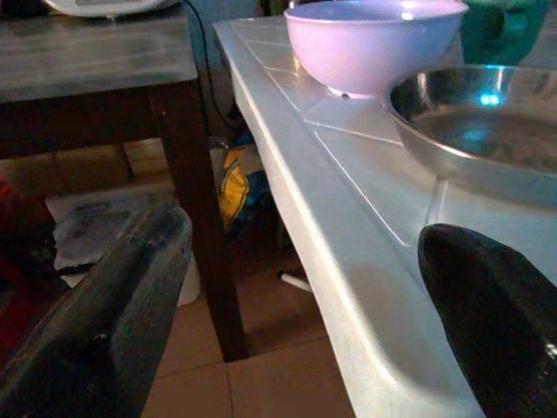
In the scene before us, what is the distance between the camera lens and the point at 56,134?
1.438 ft

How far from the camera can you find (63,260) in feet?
2.753

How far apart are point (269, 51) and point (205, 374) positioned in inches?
29.49

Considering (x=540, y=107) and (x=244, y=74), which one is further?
(x=244, y=74)

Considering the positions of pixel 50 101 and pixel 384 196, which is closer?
pixel 384 196

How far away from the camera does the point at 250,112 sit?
0.314m

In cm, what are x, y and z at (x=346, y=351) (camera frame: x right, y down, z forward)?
(2.4, 5.2, 12.9)

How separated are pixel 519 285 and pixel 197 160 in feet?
1.575

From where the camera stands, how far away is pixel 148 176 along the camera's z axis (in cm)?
102.4

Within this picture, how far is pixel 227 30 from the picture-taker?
596 millimetres

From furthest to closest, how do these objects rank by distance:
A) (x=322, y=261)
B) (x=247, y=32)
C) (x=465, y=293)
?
1. (x=247, y=32)
2. (x=322, y=261)
3. (x=465, y=293)

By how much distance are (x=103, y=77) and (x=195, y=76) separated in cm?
10.4

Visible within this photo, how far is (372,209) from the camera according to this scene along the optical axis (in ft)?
0.558

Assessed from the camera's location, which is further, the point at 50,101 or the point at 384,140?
the point at 50,101

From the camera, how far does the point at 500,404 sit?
2.63 inches

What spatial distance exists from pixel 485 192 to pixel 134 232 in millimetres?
159

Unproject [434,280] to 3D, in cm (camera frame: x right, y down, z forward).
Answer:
(4.0, 1.9, 9.2)

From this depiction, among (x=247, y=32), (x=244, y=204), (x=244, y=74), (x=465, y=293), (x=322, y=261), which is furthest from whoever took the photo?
(x=244, y=204)

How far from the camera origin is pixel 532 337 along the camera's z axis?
2.32 inches

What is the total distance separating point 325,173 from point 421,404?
0.413ft

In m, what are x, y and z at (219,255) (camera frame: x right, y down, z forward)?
(-0.110, 0.086, 0.650)

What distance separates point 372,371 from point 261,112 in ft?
0.716

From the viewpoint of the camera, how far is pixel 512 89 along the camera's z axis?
243mm
